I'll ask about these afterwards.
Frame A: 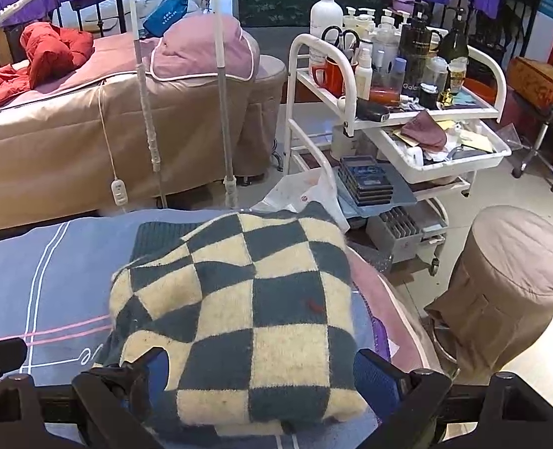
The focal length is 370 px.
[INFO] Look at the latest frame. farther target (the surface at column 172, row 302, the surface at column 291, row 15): the surface at column 291, row 15
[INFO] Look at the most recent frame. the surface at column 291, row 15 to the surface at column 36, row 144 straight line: 2.87 meters
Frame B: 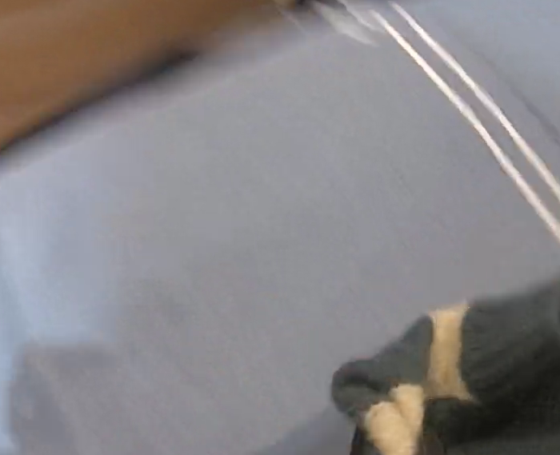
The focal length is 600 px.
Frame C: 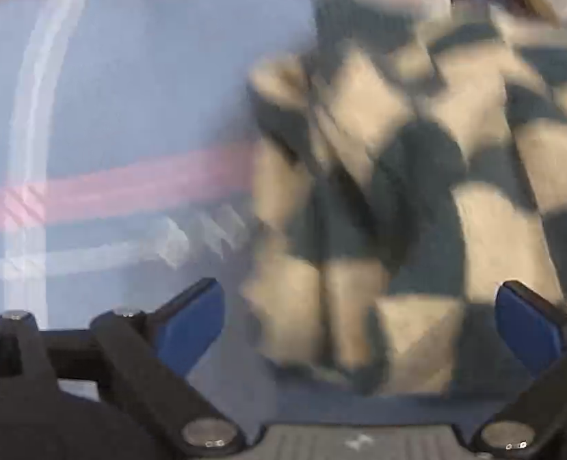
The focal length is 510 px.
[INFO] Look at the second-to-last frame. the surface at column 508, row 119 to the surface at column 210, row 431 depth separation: 0.06 meters
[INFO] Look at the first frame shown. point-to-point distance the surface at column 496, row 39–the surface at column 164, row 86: 2.64 meters
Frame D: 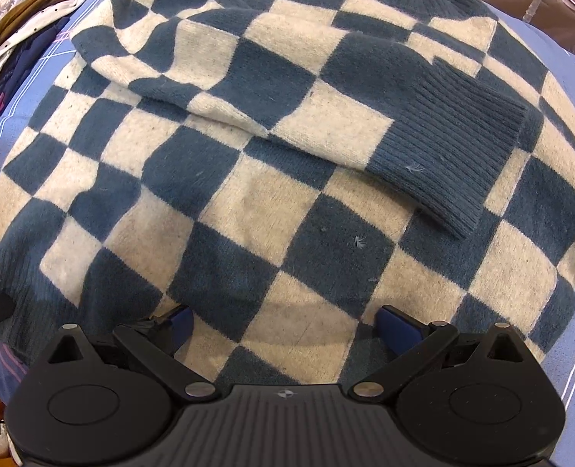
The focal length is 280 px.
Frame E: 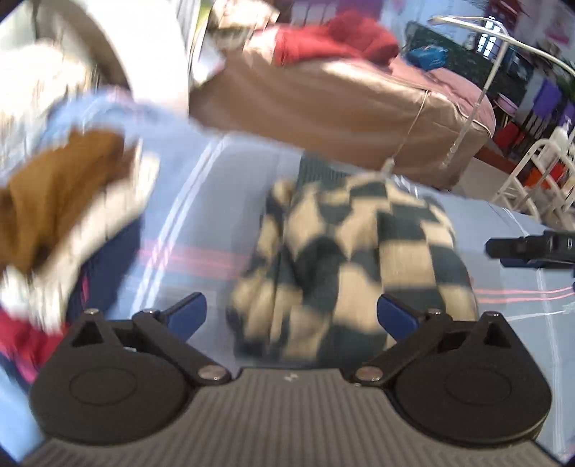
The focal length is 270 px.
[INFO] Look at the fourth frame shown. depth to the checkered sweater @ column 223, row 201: 0.16 meters
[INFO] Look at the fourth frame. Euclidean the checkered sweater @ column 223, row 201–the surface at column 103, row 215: 0.09 meters
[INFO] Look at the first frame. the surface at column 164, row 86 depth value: 1.01 meters
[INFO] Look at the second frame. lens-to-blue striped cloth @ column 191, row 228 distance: 0.25 meters
